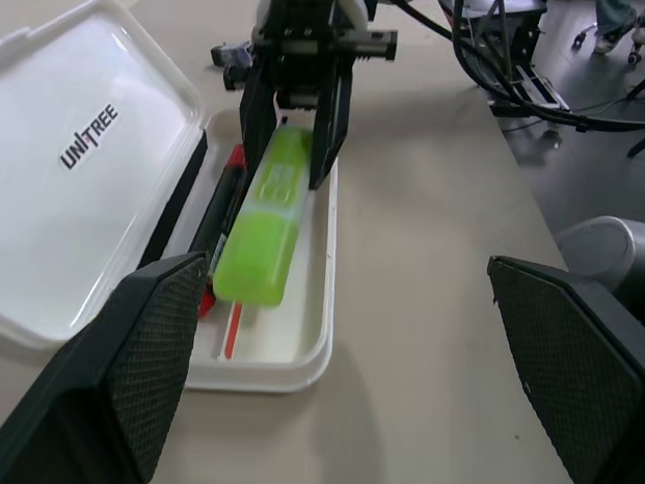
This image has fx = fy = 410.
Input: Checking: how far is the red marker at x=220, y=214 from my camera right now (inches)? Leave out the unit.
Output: 7.9
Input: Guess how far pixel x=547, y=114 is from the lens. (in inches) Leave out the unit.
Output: 11.9
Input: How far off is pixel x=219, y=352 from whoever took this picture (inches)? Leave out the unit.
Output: 6.5
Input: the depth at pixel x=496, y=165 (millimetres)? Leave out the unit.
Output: 258
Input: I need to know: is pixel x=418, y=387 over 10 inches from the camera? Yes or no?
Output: No.
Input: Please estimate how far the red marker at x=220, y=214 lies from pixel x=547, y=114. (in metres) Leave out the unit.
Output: 0.253
